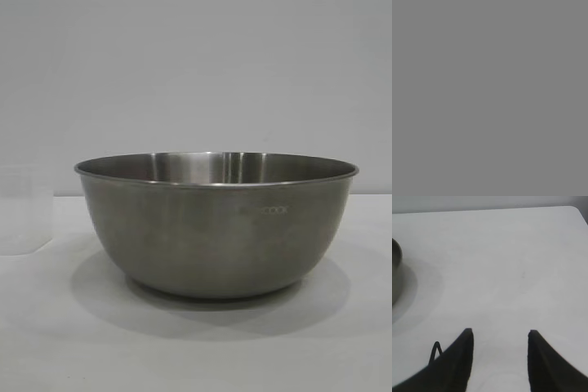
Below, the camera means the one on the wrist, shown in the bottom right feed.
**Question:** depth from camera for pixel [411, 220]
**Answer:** Around 0.55m

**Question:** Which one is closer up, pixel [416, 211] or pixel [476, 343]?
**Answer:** Pixel [476, 343]

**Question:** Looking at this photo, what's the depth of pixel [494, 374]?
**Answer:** Around 0.29m

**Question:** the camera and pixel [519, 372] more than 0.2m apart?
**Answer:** Yes

